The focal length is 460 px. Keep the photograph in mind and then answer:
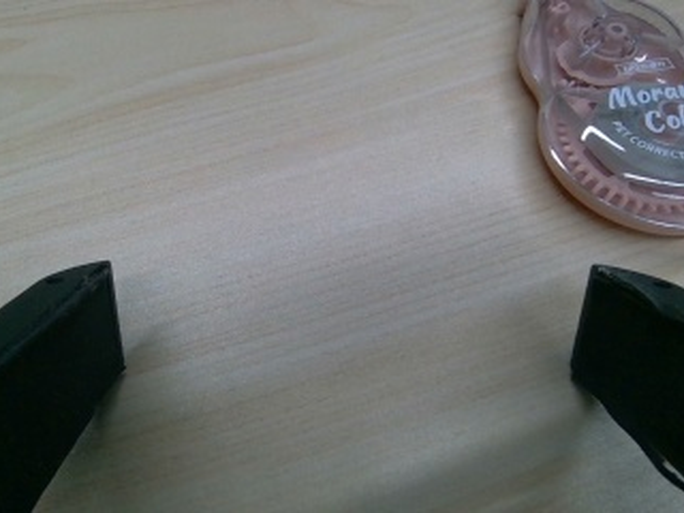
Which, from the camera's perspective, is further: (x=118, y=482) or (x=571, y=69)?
(x=571, y=69)

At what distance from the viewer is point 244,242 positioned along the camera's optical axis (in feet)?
0.365

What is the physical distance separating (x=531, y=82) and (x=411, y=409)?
93 mm

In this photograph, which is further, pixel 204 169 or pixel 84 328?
pixel 204 169

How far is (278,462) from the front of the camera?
9.2cm

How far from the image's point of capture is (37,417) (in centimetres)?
6.2

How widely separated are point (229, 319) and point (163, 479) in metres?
0.035

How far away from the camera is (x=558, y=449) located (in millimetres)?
98

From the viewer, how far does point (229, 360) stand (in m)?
0.100

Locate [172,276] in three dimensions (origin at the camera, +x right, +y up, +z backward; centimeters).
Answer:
(-4.0, -0.5, -10.7)

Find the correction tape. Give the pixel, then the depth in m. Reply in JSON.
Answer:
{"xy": [638, 118], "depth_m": 0.113}

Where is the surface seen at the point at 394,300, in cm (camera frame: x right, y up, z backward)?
(1.2, -1.0, -10.8)

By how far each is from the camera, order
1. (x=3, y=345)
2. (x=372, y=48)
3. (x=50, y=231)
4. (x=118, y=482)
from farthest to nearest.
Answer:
1. (x=372, y=48)
2. (x=50, y=231)
3. (x=118, y=482)
4. (x=3, y=345)

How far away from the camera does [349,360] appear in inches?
4.00

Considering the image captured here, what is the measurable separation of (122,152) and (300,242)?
0.180 ft

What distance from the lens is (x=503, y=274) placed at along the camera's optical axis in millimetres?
112

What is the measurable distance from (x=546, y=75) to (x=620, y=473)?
9.6cm

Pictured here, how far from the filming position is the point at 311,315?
10.5 centimetres
